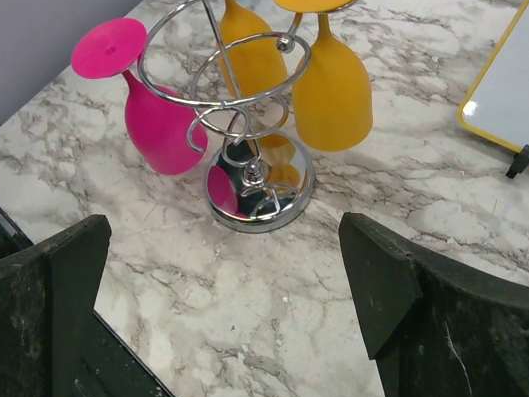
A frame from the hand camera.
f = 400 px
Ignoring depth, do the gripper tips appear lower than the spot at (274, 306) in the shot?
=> No.
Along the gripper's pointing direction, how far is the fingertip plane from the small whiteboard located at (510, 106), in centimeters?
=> 25.4 centimeters.
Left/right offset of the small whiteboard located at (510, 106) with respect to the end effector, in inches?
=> 12.4 inches to the right.
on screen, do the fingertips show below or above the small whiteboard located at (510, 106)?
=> Below.
